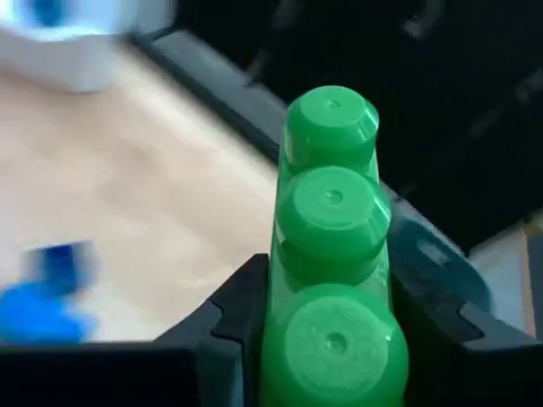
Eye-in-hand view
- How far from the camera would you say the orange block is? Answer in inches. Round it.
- I don't see the orange block anywhere in the frame.
